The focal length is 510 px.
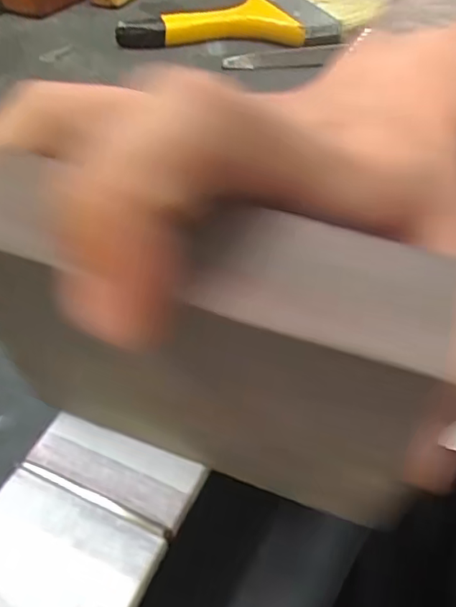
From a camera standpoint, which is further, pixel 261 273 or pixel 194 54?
pixel 194 54

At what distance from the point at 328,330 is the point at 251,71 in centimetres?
36.7

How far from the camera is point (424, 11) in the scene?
18.0 centimetres

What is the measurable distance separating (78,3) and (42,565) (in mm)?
502

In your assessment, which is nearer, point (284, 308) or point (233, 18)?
point (284, 308)

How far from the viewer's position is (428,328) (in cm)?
7.7

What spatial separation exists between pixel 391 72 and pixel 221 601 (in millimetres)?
167

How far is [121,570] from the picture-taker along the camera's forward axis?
0.118 m

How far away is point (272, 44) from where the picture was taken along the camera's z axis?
0.433 m

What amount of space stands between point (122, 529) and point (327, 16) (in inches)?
17.20

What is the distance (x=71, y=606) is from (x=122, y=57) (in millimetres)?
394

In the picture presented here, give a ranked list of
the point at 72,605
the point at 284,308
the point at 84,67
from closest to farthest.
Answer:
the point at 284,308
the point at 72,605
the point at 84,67

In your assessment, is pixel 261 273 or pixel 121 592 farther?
pixel 121 592

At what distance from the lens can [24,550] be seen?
12.1 cm

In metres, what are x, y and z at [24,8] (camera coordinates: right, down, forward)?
(-0.176, -0.255, 0.442)

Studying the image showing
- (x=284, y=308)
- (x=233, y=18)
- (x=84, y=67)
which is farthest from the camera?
(x=233, y=18)

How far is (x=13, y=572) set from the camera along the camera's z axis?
0.386ft

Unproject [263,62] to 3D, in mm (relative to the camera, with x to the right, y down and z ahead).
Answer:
(27, -185, 394)

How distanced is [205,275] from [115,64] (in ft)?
1.212

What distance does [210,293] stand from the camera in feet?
0.272

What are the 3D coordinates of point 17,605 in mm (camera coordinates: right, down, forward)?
(-47, 68, 112)

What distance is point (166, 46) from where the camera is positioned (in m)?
0.412

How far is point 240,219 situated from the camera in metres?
0.090
